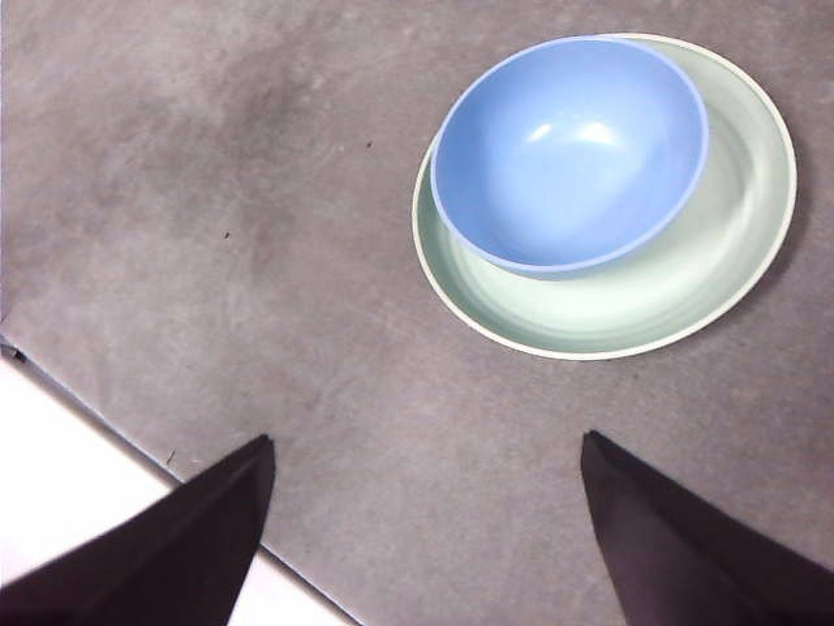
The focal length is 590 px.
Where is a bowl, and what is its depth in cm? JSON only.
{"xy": [572, 149], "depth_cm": 36.0}
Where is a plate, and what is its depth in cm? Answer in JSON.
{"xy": [730, 249], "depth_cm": 30.1}
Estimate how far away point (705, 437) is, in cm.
28.2
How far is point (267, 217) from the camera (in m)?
0.42
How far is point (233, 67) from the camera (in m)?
0.49
